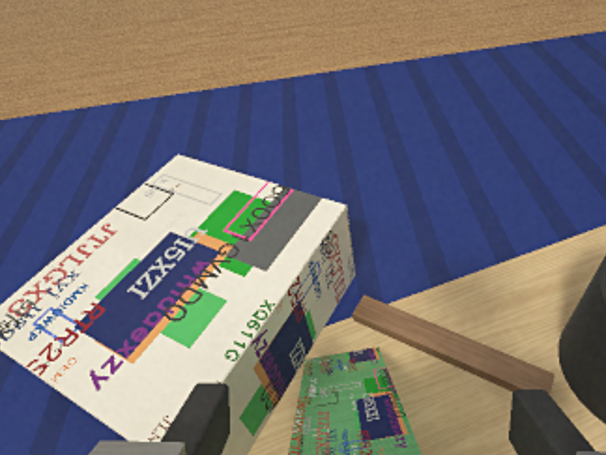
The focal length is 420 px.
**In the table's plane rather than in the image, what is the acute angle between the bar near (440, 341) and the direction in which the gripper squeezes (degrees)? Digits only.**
29

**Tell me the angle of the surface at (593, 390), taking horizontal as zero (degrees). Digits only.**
90

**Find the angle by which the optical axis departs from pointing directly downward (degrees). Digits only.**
44

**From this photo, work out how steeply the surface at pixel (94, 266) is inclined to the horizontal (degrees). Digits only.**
0

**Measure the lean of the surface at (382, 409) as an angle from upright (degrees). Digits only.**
43

